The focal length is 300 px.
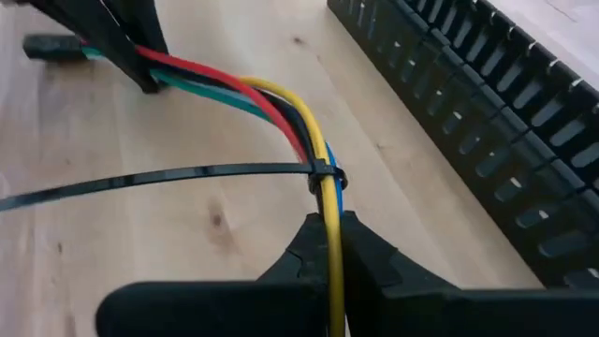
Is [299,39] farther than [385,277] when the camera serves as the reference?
Yes

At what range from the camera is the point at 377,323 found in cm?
6.1

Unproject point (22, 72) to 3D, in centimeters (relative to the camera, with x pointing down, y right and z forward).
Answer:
(-6.5, -18.6, 20.0)

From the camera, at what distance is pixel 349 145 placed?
0.578ft

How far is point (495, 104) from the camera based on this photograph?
0.455ft

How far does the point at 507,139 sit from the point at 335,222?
0.094 meters

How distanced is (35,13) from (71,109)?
0.376 feet

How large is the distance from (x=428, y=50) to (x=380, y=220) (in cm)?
9.3

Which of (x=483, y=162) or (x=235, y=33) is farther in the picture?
(x=235, y=33)

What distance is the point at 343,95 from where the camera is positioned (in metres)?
0.196

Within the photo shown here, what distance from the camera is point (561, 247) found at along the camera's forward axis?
0.411 feet

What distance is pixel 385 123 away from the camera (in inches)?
7.29

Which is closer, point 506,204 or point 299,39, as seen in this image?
point 506,204

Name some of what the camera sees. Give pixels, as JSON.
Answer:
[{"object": "cables", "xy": [281, 107]}]

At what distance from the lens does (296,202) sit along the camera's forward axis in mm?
158

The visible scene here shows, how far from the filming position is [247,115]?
0.186m

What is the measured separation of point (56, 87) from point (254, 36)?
135 millimetres

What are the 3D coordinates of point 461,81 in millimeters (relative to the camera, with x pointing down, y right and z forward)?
(-43, 78, 147)
